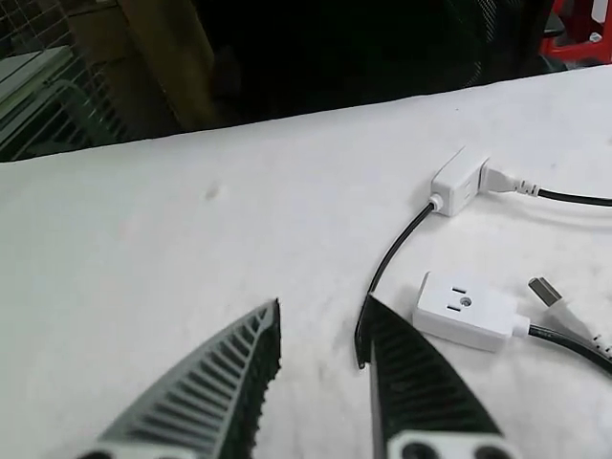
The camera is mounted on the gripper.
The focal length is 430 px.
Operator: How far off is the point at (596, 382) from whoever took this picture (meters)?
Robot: About 0.205 m
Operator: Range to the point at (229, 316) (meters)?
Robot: About 0.273 m
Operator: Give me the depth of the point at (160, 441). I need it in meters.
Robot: About 0.078 m
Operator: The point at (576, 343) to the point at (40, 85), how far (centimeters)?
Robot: About 80.9 cm
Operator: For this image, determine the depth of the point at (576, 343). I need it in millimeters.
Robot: About 213 mm
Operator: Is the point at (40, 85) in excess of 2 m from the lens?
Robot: No
